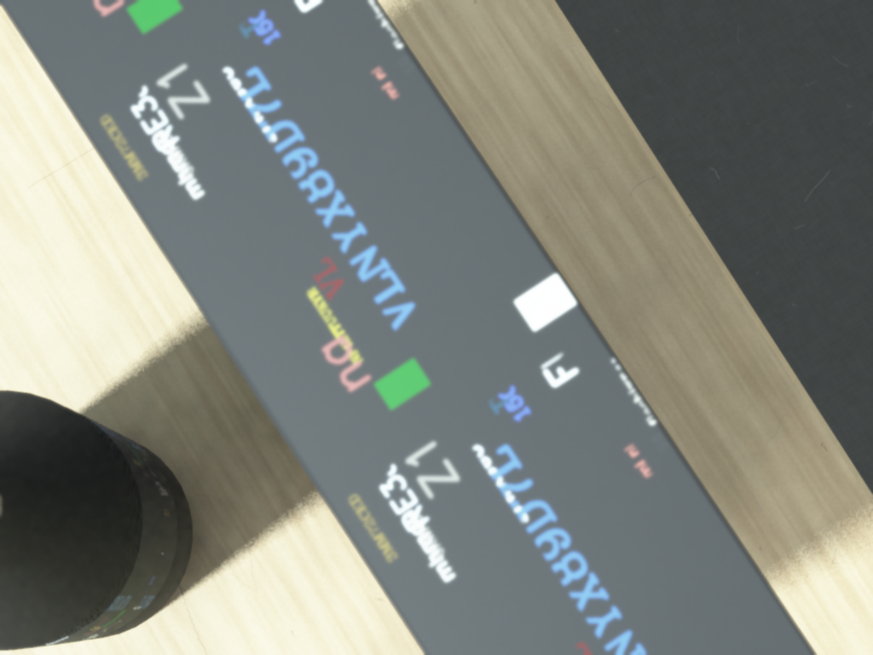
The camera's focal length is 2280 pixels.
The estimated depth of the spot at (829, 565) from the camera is 66.0 cm.
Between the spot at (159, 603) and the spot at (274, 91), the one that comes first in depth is the spot at (274, 91).
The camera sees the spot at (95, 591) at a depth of 51.8 cm.
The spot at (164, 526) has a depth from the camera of 59.3 cm.
